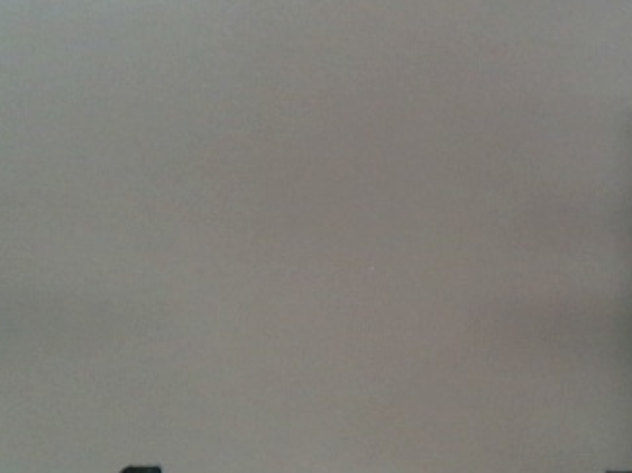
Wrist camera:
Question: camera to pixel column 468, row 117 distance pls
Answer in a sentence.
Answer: The distance from the camera to pixel column 468, row 117 is 21.4 inches.

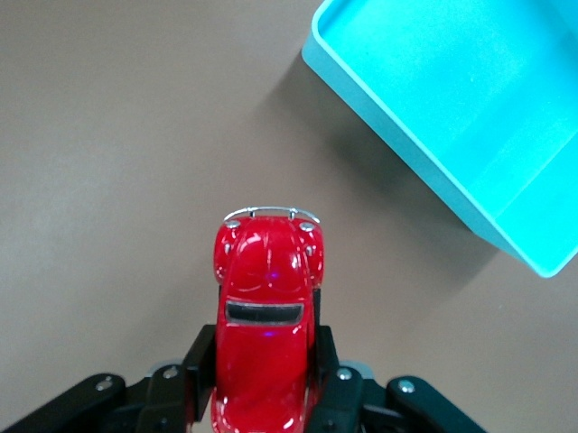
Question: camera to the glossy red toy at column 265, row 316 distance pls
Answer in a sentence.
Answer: The distance from the camera to the glossy red toy at column 265, row 316 is 5.0 inches.

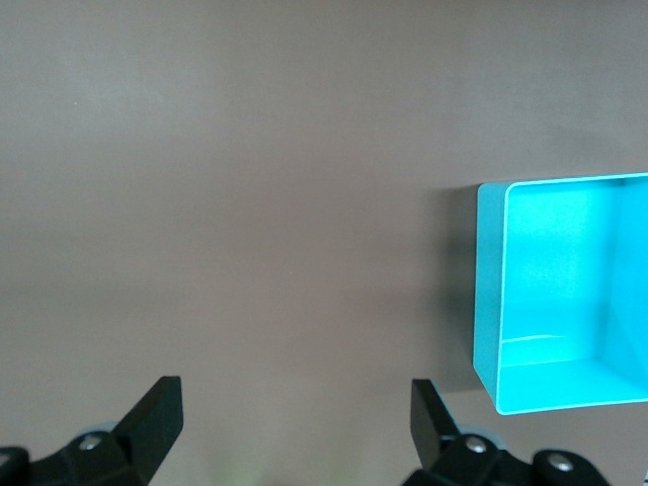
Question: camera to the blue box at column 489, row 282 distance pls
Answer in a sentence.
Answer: The distance from the camera to the blue box at column 489, row 282 is 21.2 inches.

